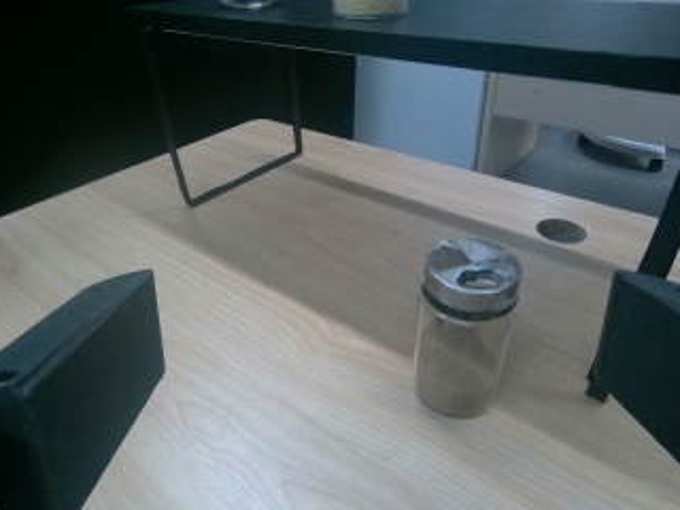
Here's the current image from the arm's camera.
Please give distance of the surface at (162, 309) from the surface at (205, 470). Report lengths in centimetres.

approx. 19 centimetres

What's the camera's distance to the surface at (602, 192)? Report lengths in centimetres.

approx. 187 centimetres

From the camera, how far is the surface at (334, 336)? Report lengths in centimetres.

approx. 40 centimetres

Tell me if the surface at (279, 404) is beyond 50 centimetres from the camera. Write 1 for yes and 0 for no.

0

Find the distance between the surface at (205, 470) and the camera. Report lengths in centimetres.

approx. 30 centimetres

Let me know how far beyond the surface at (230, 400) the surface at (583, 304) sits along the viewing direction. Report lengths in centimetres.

approx. 7 centimetres

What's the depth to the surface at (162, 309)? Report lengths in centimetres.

approx. 44 centimetres

